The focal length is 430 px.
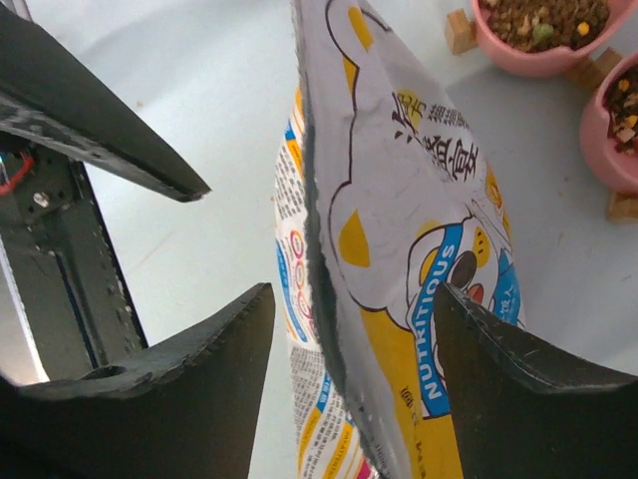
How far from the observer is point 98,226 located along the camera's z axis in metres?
0.49

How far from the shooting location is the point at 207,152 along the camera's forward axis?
46.4cm

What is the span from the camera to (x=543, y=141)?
388mm

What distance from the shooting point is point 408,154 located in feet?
0.61

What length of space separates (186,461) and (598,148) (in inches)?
14.93

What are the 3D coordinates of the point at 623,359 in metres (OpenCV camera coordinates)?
(0.279, 0.110, 0.367)

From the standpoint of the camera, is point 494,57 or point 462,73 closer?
point 494,57

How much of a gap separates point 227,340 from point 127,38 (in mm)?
503

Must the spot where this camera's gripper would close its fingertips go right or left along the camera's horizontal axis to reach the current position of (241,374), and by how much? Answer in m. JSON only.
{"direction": "left", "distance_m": 0.031}

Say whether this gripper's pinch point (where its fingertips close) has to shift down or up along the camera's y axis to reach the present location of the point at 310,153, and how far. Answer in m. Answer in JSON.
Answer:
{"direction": "up", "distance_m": 0.048}

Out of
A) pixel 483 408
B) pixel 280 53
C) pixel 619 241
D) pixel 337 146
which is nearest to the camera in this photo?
pixel 483 408

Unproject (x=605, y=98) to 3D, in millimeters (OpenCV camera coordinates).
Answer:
(248, -122, 349)

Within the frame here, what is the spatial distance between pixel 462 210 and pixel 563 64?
0.749 ft

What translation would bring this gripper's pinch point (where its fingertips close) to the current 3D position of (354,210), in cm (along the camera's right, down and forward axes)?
(0.1, -2.9, 1.6)

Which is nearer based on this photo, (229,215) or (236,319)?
(236,319)

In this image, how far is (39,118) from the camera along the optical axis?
0.10m

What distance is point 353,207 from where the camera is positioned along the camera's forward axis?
164 millimetres

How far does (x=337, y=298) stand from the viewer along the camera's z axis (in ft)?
0.48

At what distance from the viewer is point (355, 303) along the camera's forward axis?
156 millimetres

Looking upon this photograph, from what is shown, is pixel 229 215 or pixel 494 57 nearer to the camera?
pixel 494 57

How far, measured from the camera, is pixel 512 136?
1.296 feet

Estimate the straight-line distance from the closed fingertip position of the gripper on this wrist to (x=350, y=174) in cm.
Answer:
4.5

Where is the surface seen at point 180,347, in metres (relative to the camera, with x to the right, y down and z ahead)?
(-0.028, 0.022, 0.090)

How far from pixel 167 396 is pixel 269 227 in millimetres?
383

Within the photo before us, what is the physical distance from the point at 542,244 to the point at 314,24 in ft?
1.04

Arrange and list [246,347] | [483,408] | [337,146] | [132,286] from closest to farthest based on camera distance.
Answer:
[483,408] → [246,347] → [337,146] → [132,286]

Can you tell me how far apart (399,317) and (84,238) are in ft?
1.41
